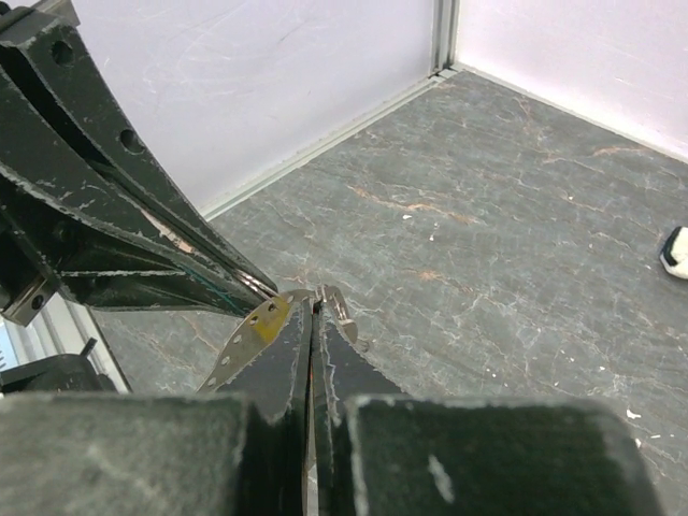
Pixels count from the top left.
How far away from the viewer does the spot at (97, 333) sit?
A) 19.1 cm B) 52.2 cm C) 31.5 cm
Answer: B)
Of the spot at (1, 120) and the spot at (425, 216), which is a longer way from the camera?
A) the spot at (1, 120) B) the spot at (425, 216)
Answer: B)
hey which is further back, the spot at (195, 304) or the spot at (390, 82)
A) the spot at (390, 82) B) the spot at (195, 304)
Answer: A)
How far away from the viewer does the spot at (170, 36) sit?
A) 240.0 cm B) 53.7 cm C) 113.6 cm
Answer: B)
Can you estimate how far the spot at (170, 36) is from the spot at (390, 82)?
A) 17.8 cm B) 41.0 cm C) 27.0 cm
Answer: B)
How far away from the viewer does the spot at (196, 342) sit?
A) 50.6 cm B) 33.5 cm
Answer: A)
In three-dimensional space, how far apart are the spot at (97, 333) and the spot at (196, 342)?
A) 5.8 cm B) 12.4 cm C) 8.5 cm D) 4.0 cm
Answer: B)
